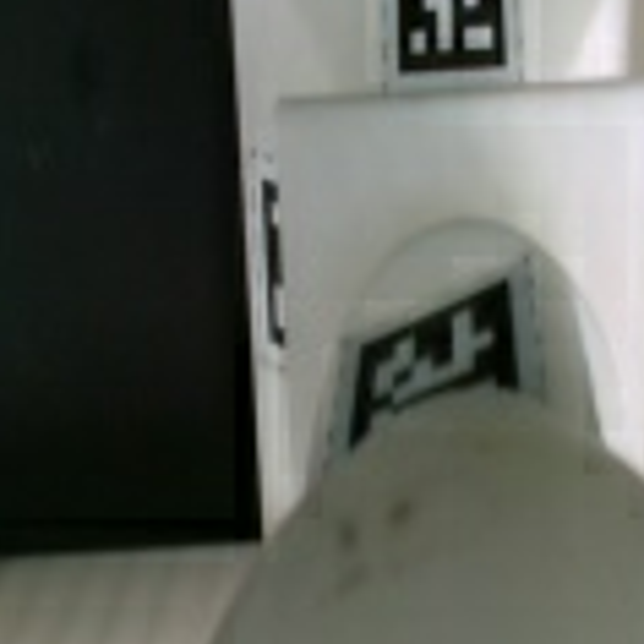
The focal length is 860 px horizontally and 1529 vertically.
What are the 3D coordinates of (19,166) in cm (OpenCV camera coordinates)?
(-6.5, -1.9, 19.6)

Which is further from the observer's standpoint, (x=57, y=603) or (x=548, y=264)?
(x=57, y=603)

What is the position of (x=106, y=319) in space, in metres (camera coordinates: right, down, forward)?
(-0.048, 0.000, 0.200)

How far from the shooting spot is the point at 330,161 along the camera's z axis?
12.7 cm

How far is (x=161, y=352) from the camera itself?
7.90 inches

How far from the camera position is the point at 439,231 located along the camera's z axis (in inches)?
4.94

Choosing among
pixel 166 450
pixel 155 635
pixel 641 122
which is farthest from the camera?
pixel 166 450

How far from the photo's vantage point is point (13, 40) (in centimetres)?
19.1

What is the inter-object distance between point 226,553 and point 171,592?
14mm

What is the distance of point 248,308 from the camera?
19.7cm

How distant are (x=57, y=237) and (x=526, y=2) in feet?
0.347

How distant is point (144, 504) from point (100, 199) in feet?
0.136

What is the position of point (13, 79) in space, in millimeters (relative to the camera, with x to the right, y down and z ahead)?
(-65, -29, 193)

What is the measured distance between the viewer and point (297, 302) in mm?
132

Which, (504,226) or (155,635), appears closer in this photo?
(504,226)

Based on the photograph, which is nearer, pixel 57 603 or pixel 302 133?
pixel 302 133

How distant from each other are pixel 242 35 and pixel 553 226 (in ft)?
0.247

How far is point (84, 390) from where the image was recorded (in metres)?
0.204

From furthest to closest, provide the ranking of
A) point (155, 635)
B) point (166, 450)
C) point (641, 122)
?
point (166, 450) → point (155, 635) → point (641, 122)

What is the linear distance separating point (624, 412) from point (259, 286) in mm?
84

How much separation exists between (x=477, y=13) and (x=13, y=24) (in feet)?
0.320

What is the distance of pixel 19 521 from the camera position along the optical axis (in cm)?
21.1

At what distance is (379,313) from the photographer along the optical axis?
0.122 meters
